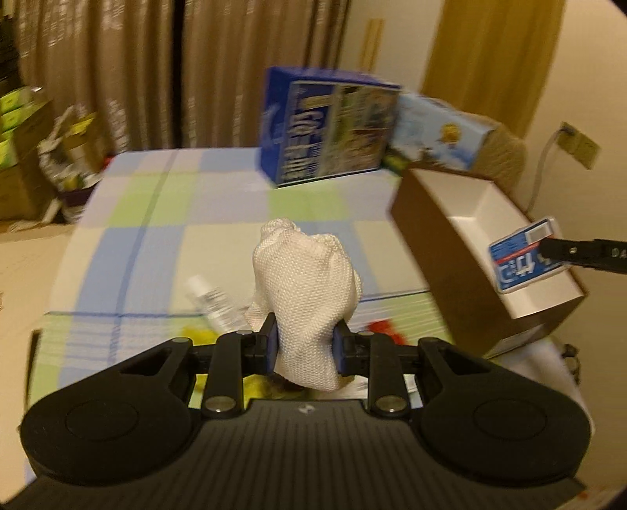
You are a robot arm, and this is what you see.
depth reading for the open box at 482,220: 58.8 cm
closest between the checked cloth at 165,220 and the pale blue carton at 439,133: The checked cloth
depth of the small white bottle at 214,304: 33.1 cm
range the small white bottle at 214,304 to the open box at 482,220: 59.1 cm
